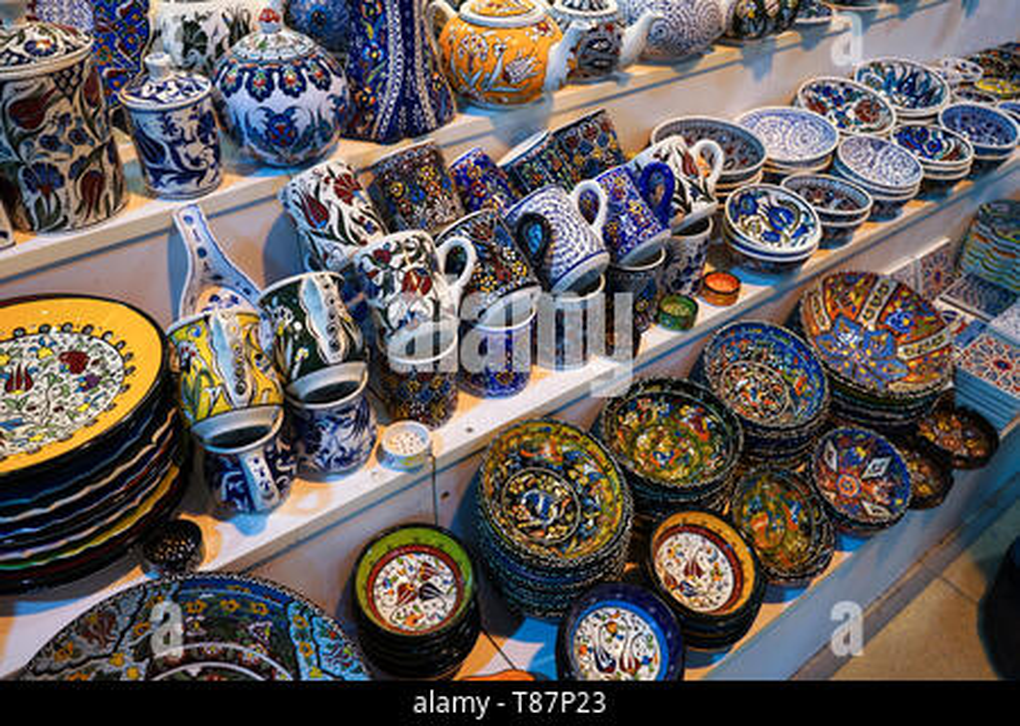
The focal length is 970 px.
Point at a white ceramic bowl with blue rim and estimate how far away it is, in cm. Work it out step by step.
Location: (792, 134)
Edges: (737, 119), (835, 146)
Span in the image = √((835 − 737)² + (146 − 119)²) = 102 px
Real span ≈ 14.1 cm
Distance from the camera = focal length × real span ÷ span in the image = 970 × 14.1 ÷ 102 = 134.1 cm
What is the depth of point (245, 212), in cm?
90.2
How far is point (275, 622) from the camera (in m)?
0.786
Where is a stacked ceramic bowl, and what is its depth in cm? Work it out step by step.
Location: (551, 516)
Edges: (547, 420), (554, 618)
Span in the image = √((554 − 547)² + (618 − 420)²) = 198 px
Real span ≈ 19.4 cm
Distance from the camera = focal length × real span ÷ span in the image = 970 × 19.4 ÷ 198 = 95.0 cm
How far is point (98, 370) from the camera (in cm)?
77.9
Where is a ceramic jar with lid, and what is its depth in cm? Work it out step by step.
Location: (173, 130)
Edges: (155, 53), (191, 196)
Span in the image = √((191 − 155)² + (196 − 53)²) = 147 px
Real span ≈ 12.5 cm
Distance from the camera = focal length × real span ÷ span in the image = 970 × 12.5 ÷ 147 = 82.5 cm
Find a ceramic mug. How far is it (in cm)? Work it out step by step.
Location: (223, 373)
Edges: (207, 311), (241, 427)
Span in the image = √((241 − 207)² + (427 − 311)²) = 121 px
Real span ≈ 9.4 cm
Distance from the camera = focal length × real span ÷ span in the image = 970 × 9.4 ÷ 121 = 75.4 cm
